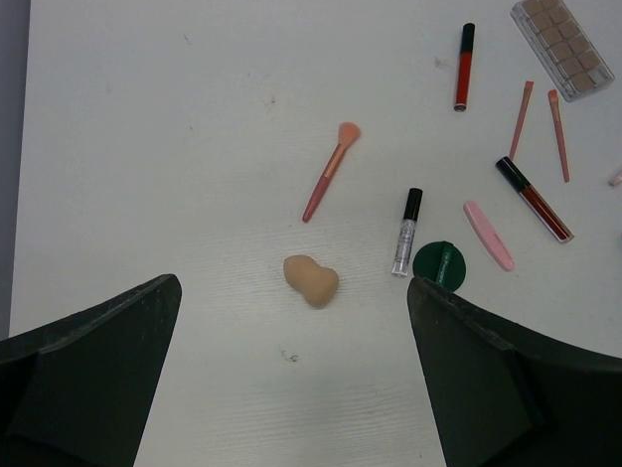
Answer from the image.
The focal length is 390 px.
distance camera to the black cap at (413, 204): 386 millimetres
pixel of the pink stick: (488, 234)
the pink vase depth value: pink vase not found
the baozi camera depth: not visible
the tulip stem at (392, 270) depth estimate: not found
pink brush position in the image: (330, 170)
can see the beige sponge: yes
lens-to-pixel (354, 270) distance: 384 millimetres
